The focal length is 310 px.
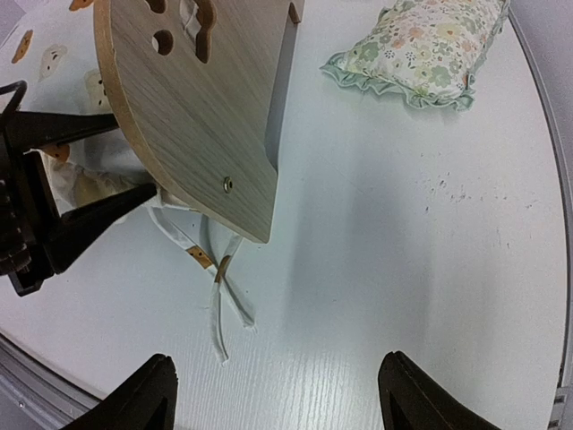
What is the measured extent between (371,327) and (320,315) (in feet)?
0.15

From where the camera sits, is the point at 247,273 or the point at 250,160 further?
the point at 247,273

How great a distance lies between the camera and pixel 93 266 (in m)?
0.34

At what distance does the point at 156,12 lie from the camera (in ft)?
0.43

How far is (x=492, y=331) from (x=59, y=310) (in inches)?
20.14

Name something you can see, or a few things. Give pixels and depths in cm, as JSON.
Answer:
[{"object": "headboard", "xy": [192, 116], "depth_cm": 17.3}, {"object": "pillow", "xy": [421, 45], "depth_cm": 25.5}]

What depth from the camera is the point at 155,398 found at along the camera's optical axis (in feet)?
0.26

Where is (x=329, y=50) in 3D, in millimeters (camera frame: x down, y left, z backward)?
(-213, -63, -356)

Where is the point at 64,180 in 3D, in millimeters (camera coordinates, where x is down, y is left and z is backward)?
(-26, 158, -186)

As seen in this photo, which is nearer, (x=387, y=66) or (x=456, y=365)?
(x=456, y=365)

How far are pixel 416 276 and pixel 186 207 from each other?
0.21m

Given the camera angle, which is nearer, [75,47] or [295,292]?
[75,47]

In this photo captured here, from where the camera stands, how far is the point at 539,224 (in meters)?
0.24

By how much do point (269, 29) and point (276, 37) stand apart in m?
0.02

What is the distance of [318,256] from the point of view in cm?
28.6

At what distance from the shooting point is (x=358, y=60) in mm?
296

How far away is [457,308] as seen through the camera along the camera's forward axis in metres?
0.24

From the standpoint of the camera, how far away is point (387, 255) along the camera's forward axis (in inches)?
10.73
